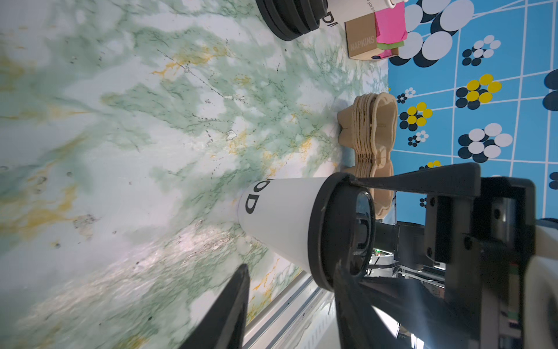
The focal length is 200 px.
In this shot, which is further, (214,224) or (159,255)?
(214,224)

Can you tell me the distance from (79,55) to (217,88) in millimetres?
92

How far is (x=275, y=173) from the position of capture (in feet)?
0.83

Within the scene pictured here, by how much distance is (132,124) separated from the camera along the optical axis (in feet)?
0.46

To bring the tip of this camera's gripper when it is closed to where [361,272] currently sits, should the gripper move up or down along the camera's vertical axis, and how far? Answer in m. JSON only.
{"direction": "down", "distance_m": 0.030}

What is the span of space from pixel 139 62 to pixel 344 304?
0.629ft

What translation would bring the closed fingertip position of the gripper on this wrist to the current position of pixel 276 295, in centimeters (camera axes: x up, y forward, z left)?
(-11.5, 16.5, 1.9)

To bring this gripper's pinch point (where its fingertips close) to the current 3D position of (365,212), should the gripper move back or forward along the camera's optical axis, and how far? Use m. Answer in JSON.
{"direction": "forward", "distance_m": 0.056}

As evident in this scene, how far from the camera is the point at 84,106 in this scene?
0.12 meters

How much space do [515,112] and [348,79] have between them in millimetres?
504

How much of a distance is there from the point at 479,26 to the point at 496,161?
1.202 feet

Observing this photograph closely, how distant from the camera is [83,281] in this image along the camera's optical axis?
0.12 meters

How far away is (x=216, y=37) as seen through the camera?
19.0 cm

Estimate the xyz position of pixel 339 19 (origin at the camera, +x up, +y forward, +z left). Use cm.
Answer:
(20.5, 30.3, -7.5)

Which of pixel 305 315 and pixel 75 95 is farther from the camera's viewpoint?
pixel 305 315

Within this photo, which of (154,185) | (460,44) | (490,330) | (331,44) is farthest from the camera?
(460,44)

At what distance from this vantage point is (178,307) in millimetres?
167

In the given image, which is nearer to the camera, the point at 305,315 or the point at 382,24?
the point at 305,315

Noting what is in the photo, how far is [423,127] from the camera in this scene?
66.5 centimetres

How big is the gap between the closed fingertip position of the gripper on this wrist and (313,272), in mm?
44

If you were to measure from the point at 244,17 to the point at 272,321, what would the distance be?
345 mm

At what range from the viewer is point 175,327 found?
16.5 centimetres

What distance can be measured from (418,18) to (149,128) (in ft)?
2.71

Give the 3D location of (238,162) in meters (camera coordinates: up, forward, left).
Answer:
(-0.001, 0.211, 0.057)

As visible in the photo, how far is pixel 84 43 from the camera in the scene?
12.2 centimetres

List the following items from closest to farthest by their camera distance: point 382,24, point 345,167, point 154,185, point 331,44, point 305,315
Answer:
point 154,185, point 305,315, point 331,44, point 345,167, point 382,24

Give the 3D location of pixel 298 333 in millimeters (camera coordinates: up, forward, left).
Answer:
(-241, 293, -11)
